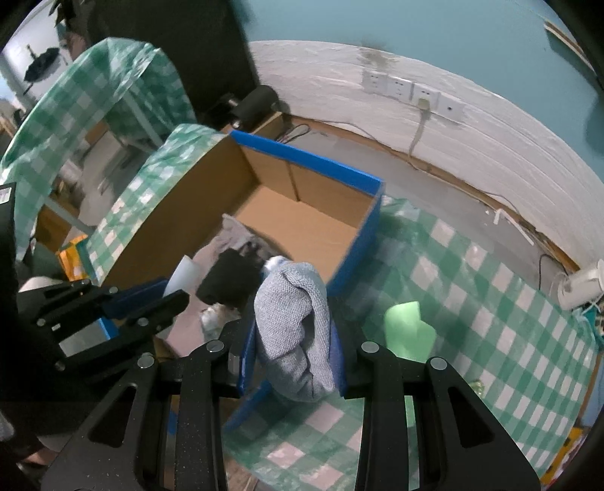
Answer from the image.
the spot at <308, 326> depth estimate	9 cm
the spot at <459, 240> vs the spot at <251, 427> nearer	the spot at <251, 427>
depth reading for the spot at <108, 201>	107 cm
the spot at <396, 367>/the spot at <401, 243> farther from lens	the spot at <401, 243>
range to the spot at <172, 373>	6 cm
